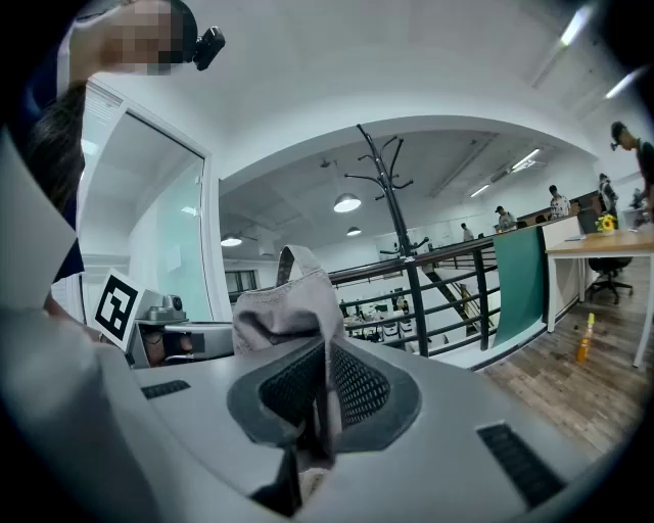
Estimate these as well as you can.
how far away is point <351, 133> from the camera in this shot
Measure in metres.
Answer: 1.14 m
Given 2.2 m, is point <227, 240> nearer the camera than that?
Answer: no
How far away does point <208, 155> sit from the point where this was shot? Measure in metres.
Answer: 1.14 m
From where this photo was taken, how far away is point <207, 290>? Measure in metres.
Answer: 1.04 m
